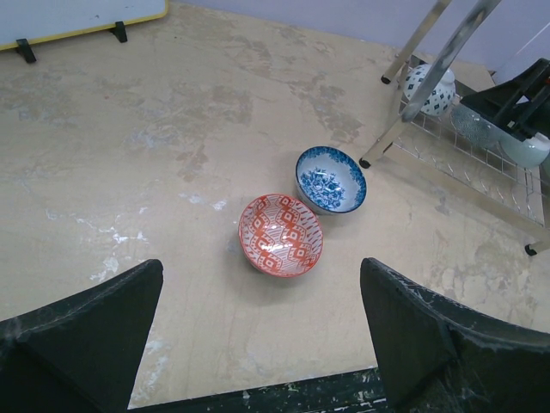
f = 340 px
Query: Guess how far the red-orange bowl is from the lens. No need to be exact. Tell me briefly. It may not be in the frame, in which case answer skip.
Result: Roughly 49 cm.
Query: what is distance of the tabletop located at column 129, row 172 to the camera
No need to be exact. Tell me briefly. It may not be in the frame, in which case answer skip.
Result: Approximately 48 cm.
